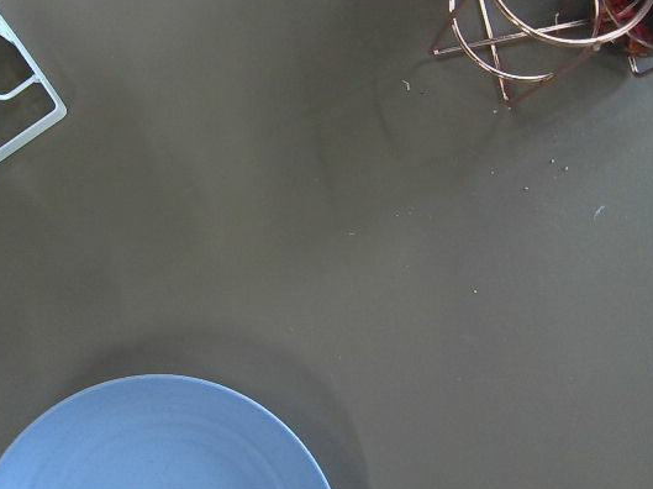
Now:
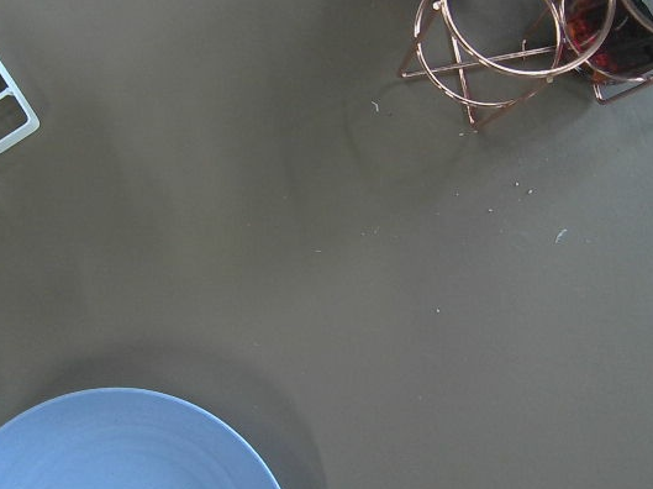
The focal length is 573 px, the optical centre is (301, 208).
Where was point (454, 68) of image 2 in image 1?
[486, 44]
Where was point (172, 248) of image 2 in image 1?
[204, 234]
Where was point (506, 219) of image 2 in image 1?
[543, 196]
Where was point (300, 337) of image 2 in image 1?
[336, 321]
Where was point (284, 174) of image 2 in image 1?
[315, 156]
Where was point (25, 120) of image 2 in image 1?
[52, 107]
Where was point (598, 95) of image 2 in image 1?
[633, 68]
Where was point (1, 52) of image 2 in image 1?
[26, 39]
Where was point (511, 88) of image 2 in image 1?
[546, 62]
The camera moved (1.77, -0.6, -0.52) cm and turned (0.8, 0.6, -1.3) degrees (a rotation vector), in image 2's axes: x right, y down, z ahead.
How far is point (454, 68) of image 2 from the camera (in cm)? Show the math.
Same point in image 1: (486, 44)
Lens distortion: small
Corrected for the turn = (486, 44) rotated by (-0.8, -0.6, 1.3) degrees = (482, 57)
Disparity in x = 482 - 454 = 28 px
Pixels from centre = 482 - 301 = 181 px
Depth = (focal length * move right - pixels from centre * move ahead) / disparity = (573 * 1.77 - 181 * (-0.52)) / 28 = (1014.21 - (-94.12)) / 28 = 1108.33 / 28 = 39.6 cm
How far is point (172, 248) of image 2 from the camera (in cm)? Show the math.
Same point in image 1: (204, 234)
Lens distortion: small
Corrected for the turn = (204, 234) rotated by (-0.8, -0.6, 1.3) degrees = (197, 240)
Disparity in x = 197 - 172 = 25 px
Pixels from centre = 197 - 301 = -104 px
Depth = (focal length * move right - pixels from centre * move ahead) / disparity = (573 * 1.77 - (-104) * (-0.52)) / 25 = (1014.21 - 54.08) / 25 = 960.13 / 25 = 38.4 cm
